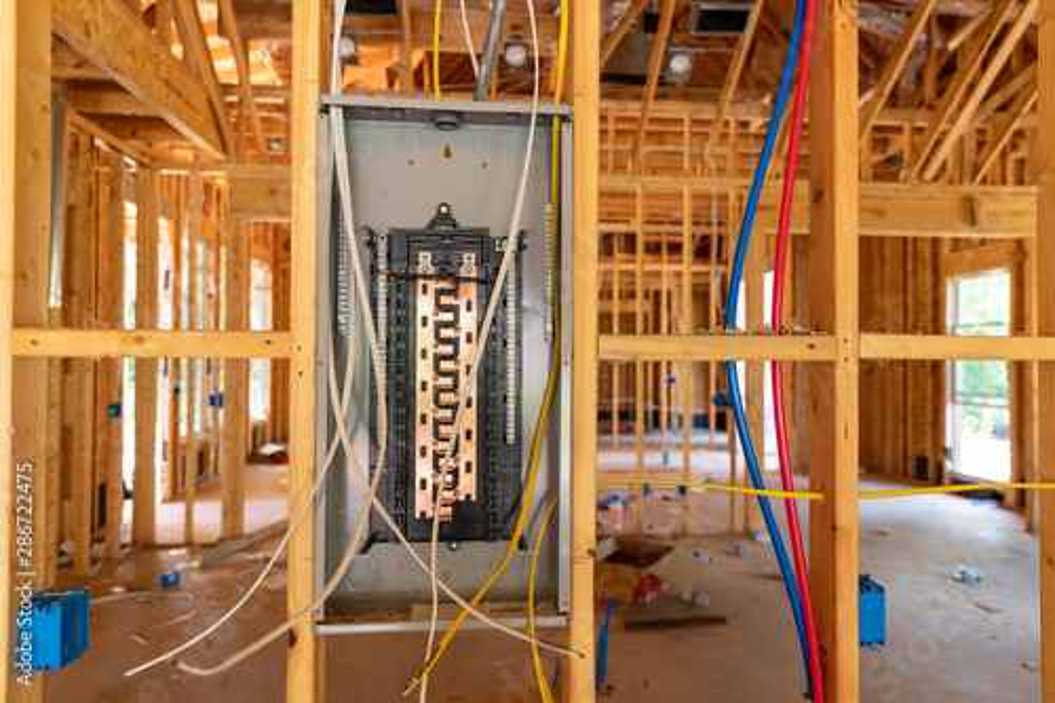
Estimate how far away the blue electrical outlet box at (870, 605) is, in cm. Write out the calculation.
Edge pixels: (868, 573), (868, 646)
Actual size ≈ 15.0 cm
Apparent size = 646 - 573 = 73 px
Focal length ≈ 620 px
Depth = focal length × actual size / apparent size = 620 × 15.0 / 73 = 127.4 cm
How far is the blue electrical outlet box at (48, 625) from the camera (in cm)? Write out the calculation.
Edge pixels: (54, 590), (54, 670)
Actual size ≈ 14.9 cm
Apparent size = 670 - 590 = 80 px
Depth = focal length × actual size / apparent size = 620 × 14.9 / 80 = 115.5 cm
